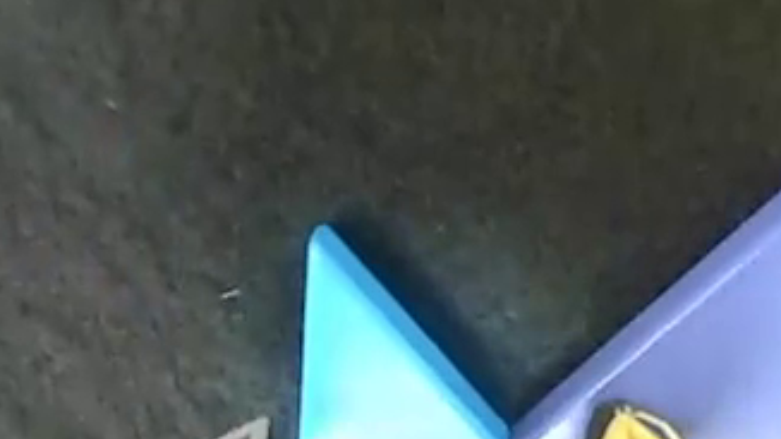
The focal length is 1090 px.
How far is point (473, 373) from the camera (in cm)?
12.3
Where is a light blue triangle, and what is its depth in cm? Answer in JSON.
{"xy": [374, 411], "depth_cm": 12.0}
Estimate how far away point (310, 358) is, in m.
0.12
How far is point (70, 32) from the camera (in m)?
0.12
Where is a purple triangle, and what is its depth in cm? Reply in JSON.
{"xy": [746, 361], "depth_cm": 11.4}
